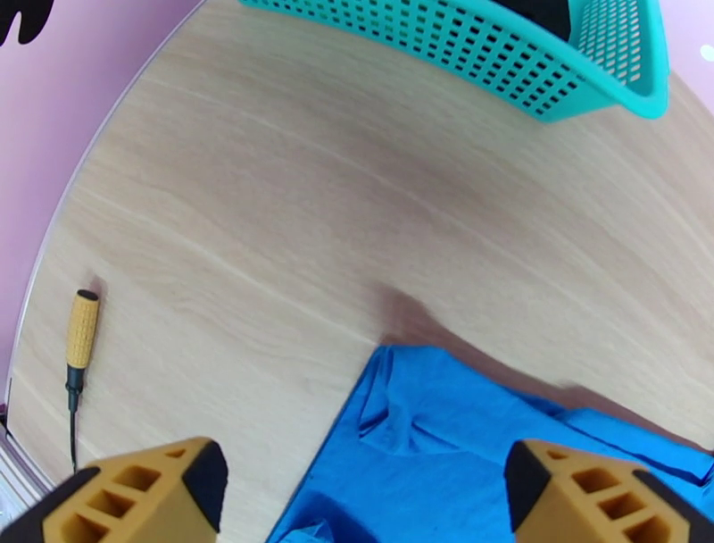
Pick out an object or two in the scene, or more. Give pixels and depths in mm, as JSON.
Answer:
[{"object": "basket", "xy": [500, 53], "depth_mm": 180}, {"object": "shirt", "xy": [465, 455], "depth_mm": 217}, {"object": "yellow-handled screwdriver", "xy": [82, 329], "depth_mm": 200}]

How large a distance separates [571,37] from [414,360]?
318mm

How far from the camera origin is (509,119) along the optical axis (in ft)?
0.78

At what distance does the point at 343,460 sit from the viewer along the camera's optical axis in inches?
8.44

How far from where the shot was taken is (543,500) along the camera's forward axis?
6.7 cm

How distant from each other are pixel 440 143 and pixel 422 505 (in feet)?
0.79

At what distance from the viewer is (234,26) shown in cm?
23.9

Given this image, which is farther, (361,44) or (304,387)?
(361,44)

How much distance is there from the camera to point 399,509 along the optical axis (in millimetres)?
212

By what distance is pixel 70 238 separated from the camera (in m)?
0.22

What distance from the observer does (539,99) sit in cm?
20.4

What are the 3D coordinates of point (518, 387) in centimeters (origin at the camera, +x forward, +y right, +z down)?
(22.2, 10.3, 7.0)

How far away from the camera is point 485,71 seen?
0.21 metres

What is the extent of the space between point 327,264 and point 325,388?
7.5 centimetres

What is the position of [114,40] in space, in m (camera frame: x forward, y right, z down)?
(0.225, -0.228, -0.220)

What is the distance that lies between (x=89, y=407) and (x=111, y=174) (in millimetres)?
178
